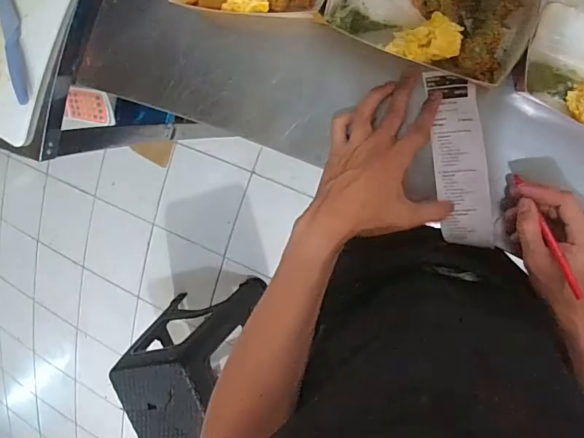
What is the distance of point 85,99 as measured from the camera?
89.3 centimetres

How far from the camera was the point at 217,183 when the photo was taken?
4.766 feet

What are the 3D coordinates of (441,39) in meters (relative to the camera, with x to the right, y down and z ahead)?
(0.128, -0.171, 0.374)

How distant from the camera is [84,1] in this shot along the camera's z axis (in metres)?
0.54

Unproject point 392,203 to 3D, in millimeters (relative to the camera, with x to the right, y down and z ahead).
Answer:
(94, -15, 415)

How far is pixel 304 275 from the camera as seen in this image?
392mm

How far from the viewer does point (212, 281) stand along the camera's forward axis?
5.005 ft

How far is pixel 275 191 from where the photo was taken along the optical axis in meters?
1.40

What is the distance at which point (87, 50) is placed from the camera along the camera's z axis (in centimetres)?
55.6

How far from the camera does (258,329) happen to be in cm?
37.6

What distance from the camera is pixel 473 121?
1.382 ft

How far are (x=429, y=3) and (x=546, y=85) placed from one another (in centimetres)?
14.8

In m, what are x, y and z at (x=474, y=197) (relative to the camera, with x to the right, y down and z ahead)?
(0.189, -0.027, 0.441)
